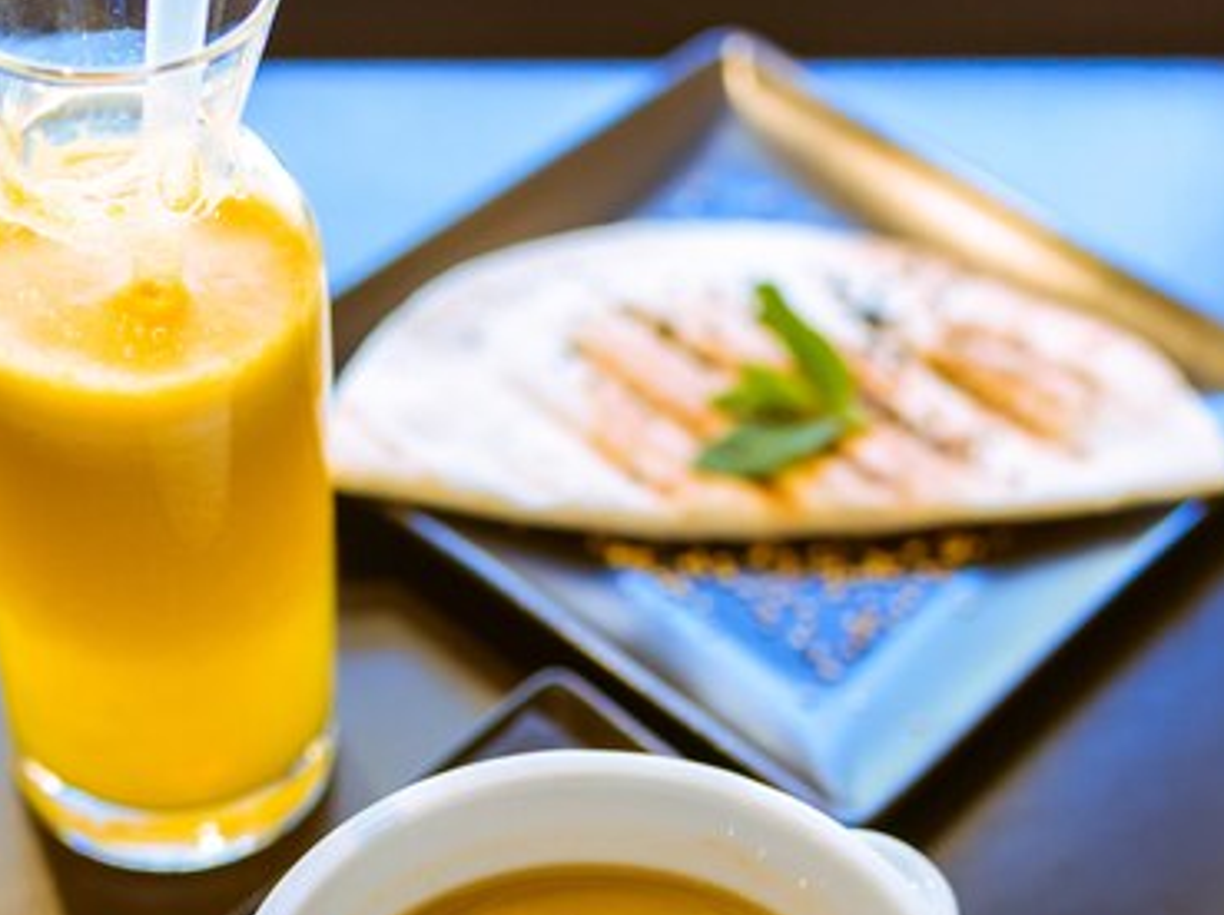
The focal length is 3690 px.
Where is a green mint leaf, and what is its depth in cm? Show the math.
Pixel: (767, 449)
Edges: (694, 462), (847, 426)
Size in the image = √((847 − 694)² + (462 − 426)²) = 157 px
Physical size ≈ 3.2 cm
Distance from the camera = focal length × physical size ÷ size in the image = 3690 × 3.2 ÷ 157 = 75.2 cm
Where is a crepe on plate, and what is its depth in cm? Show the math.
Pixel: (688, 323)
Edges: (343, 376), (1205, 409)
Size in the image = √((1205 − 343)² + (409 − 376)²) = 863 px
Physical size ≈ 17.8 cm
Distance from the camera = focal length × physical size ÷ size in the image = 3690 × 17.8 ÷ 863 = 76.1 cm
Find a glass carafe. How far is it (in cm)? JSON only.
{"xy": [134, 376], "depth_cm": 58.2}
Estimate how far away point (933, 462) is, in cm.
74.6
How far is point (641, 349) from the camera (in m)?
0.772
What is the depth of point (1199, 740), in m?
0.694
